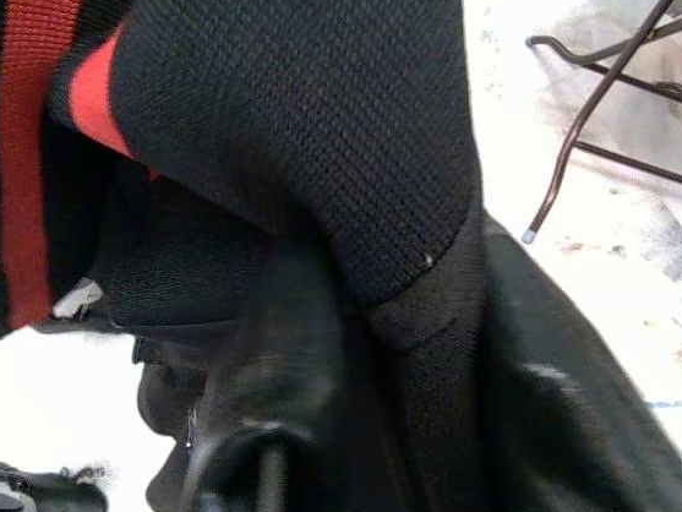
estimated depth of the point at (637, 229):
43 inches
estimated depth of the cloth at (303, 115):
2 inches
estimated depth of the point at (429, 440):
3 inches
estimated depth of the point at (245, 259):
4 inches
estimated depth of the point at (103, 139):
3 inches
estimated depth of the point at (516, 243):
3 inches
